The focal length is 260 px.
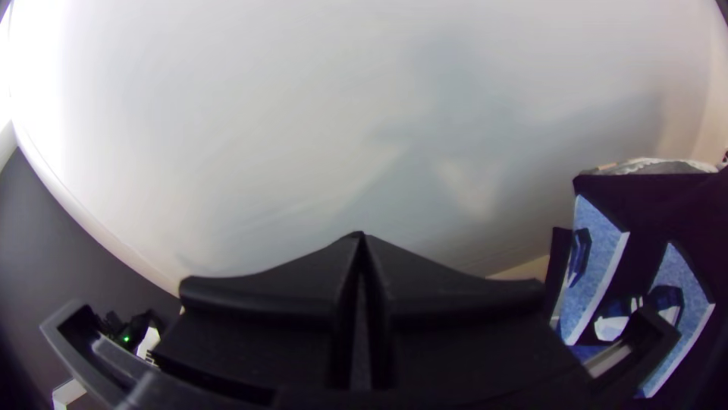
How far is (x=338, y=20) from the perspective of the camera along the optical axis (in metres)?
0.207

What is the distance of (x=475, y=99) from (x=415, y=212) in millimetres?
192

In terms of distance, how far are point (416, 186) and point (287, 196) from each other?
0.186m

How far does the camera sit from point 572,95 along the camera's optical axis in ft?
0.747

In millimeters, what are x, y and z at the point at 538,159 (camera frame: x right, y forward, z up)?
(234, 296, 20)

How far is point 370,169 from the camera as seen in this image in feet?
1.082

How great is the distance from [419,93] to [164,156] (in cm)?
39.1

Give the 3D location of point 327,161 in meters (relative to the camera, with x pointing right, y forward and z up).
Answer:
(-0.046, 0.324, 0.016)

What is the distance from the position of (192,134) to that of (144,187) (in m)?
0.249

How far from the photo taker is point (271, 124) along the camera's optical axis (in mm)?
290

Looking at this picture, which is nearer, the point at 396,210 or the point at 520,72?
the point at 520,72

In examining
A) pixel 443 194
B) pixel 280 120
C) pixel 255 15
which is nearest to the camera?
pixel 255 15

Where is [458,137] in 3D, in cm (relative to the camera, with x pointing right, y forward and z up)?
(10.9, 28.8, 4.2)

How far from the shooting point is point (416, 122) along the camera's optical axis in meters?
0.279

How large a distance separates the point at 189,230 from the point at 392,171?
0.470 metres

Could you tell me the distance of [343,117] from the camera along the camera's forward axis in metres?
0.280

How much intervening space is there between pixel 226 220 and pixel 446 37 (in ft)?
1.497

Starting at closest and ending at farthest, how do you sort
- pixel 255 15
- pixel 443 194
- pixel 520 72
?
pixel 255 15 → pixel 520 72 → pixel 443 194

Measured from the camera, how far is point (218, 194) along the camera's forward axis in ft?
1.256

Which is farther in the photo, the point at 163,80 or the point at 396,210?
the point at 396,210

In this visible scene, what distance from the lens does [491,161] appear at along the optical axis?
1.009 ft

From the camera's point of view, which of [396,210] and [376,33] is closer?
[376,33]

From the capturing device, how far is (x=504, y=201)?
1.167ft
